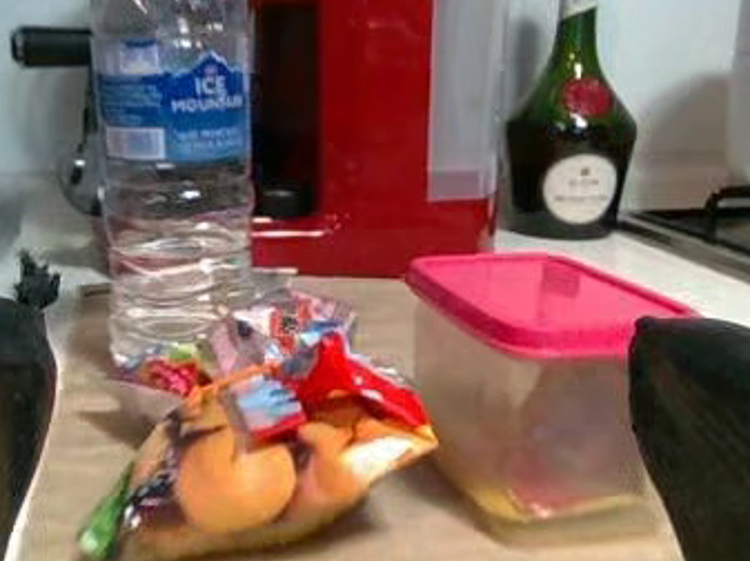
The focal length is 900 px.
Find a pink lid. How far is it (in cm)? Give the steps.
Pixel: (544, 301)
Edge pixels: (432, 304), (684, 304)
Apparent size = 684 − 432 = 252 px
Real size ≈ 7.4 cm
Distance from the camera = focal length × real size ÷ apparent size = 900 × 7.4 ÷ 252 = 26.4 cm
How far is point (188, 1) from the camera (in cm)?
33.6
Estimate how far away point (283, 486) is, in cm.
23.8
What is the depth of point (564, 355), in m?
0.242
